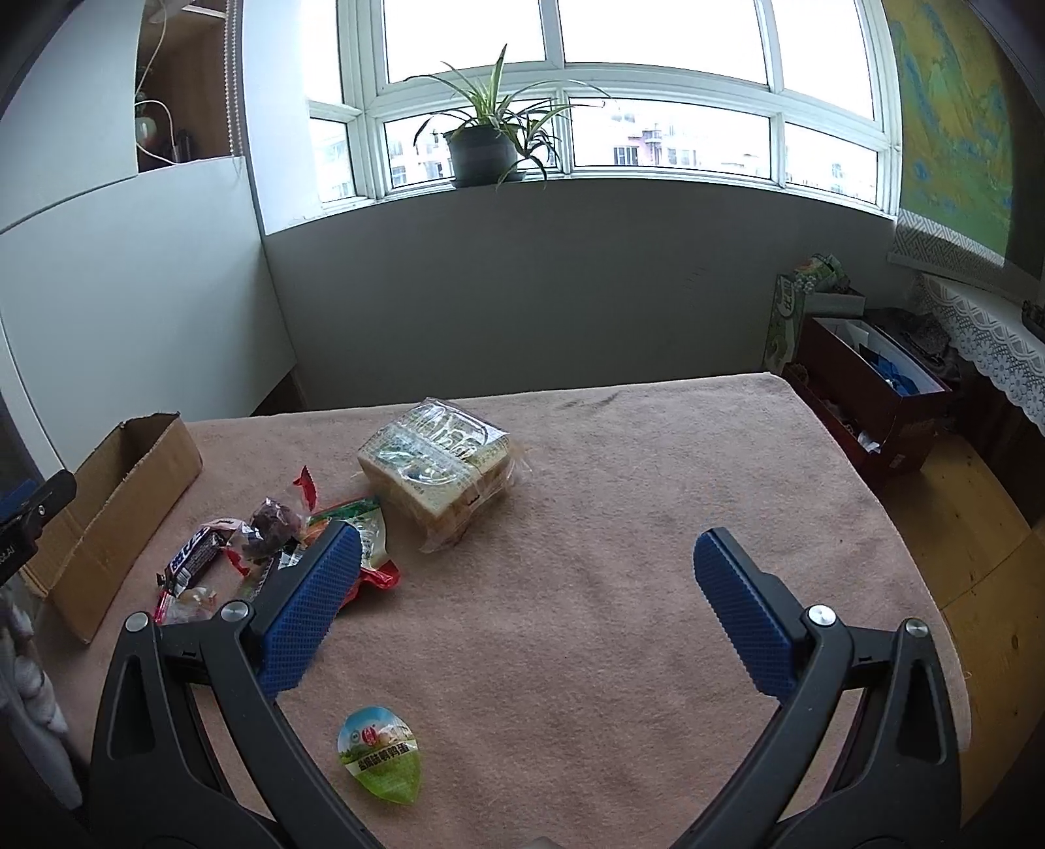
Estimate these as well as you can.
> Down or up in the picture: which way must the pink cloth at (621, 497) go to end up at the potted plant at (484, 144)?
up
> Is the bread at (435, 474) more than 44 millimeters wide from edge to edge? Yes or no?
yes
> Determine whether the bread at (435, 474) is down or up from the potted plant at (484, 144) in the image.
down
